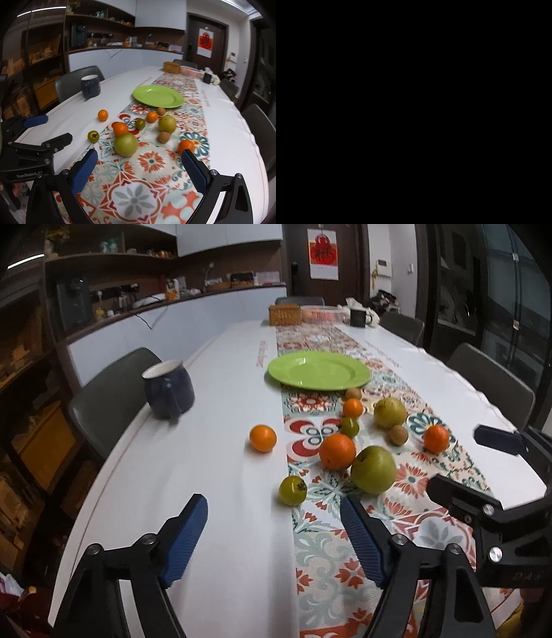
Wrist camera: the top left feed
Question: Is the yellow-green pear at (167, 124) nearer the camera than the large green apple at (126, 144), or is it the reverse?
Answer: The large green apple is nearer the lens.

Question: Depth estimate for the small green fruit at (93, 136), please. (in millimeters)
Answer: 229 millimeters or so.

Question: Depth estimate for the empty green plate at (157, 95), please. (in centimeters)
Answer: It's about 45.9 centimeters away.

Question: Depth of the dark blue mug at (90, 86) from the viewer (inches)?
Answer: Roughly 16.0 inches from the viewpoint.

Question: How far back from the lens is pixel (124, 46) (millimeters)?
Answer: Pixel (124, 46) sits about 1671 millimeters away.

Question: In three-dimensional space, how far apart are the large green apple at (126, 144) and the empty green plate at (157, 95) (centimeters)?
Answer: Close to 31.7 centimeters.

